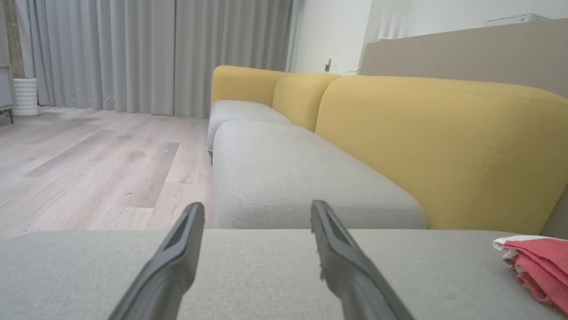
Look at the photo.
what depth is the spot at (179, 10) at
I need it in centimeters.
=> Roughly 332.5 cm from the viewpoint.
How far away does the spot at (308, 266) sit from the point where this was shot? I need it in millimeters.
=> That's 370 mm.
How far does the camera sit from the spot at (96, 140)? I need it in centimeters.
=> Close to 207.6 cm.
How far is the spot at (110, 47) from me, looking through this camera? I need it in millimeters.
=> It's roughly 3219 mm from the lens.
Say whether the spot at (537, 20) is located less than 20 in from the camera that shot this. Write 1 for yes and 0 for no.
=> 0
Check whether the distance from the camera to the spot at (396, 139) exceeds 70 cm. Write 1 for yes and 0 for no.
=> 1
